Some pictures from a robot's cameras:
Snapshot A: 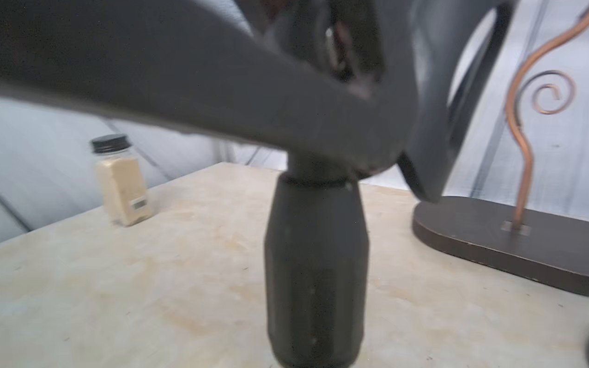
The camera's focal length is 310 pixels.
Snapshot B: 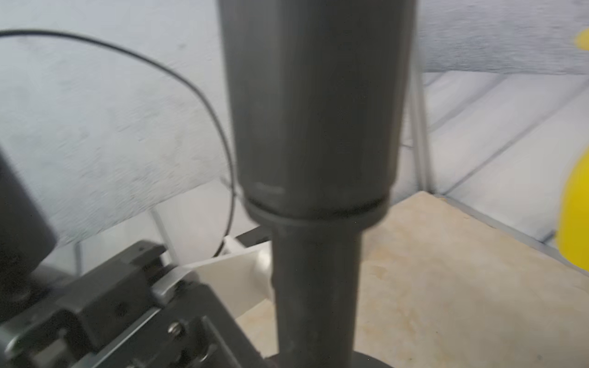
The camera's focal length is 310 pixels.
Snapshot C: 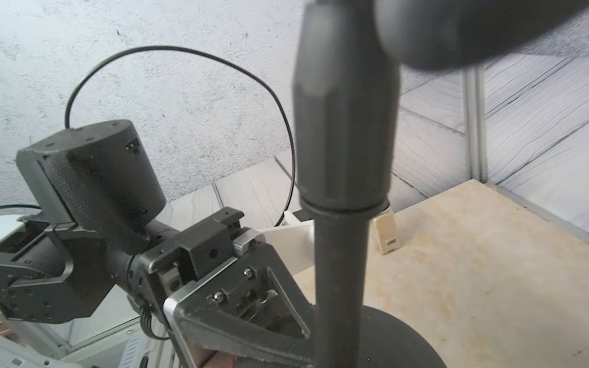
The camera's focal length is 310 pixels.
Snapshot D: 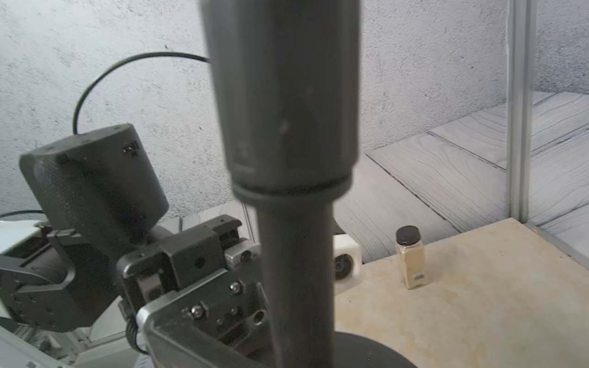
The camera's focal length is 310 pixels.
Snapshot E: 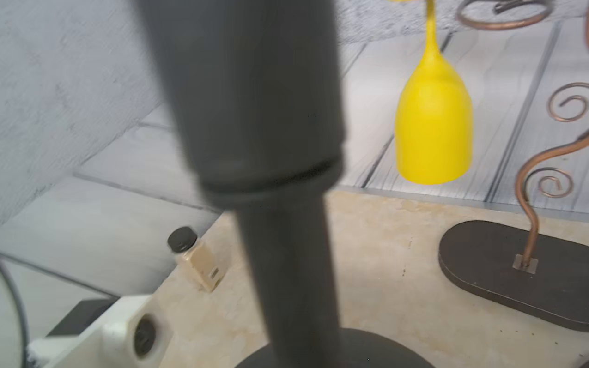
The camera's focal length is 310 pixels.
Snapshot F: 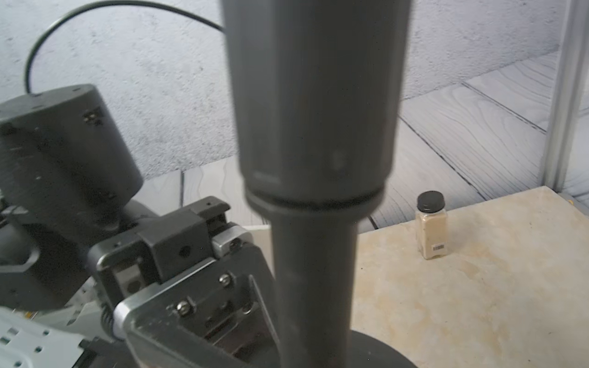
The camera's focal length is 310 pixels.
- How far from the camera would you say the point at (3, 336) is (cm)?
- about 32.1cm
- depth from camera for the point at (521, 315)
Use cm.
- about 39.1cm
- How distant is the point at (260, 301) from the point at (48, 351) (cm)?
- about 32.9cm
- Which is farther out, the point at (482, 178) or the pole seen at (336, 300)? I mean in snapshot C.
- the point at (482, 178)
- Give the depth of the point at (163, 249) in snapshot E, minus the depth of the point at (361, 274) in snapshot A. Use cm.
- 51.7cm
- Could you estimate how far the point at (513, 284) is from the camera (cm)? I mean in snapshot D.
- about 49.6cm
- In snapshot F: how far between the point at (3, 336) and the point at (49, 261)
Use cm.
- about 19.8cm
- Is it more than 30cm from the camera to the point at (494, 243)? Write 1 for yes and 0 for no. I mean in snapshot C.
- 1
